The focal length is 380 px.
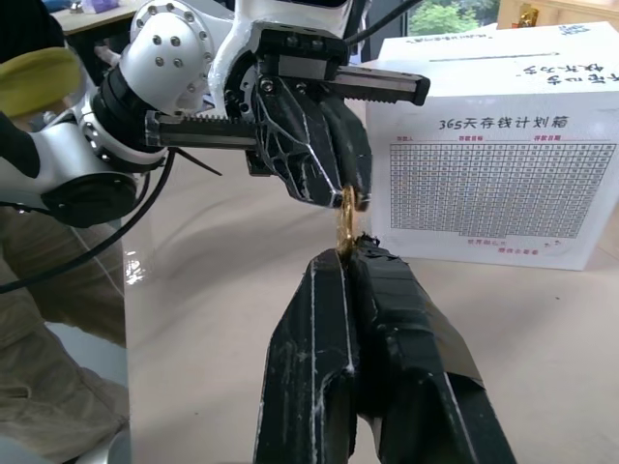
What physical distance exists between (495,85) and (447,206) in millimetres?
87

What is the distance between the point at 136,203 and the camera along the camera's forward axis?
0.315m

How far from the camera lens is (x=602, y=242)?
0.299 m

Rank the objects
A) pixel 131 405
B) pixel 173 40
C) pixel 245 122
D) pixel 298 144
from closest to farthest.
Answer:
pixel 298 144 → pixel 245 122 → pixel 173 40 → pixel 131 405

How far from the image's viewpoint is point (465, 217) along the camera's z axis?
278 millimetres

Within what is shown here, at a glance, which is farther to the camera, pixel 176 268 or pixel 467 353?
pixel 176 268

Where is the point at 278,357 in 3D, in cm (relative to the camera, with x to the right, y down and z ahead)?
(-0.4, 2.1, 6.3)

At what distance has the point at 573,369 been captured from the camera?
231 mm

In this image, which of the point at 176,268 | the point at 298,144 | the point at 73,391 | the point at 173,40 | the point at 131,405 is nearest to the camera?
the point at 298,144

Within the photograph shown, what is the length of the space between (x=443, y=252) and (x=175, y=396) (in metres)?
0.227

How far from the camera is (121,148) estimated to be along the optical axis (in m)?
0.254

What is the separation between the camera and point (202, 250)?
0.357 m

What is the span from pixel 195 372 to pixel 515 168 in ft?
0.837

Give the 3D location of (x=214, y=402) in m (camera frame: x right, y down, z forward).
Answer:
(-0.060, 0.113, 0.250)

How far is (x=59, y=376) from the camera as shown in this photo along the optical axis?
69.1cm

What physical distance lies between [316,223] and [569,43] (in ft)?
0.749

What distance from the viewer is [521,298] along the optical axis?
27.5cm

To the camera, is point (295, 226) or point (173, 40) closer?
point (173, 40)

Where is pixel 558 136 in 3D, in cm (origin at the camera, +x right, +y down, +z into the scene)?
(15.0, -5.6, 22.2)

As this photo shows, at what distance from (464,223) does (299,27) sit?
0.627 ft

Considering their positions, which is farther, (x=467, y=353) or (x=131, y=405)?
(x=131, y=405)

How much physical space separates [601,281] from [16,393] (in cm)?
82.2

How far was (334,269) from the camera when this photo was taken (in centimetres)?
7.8
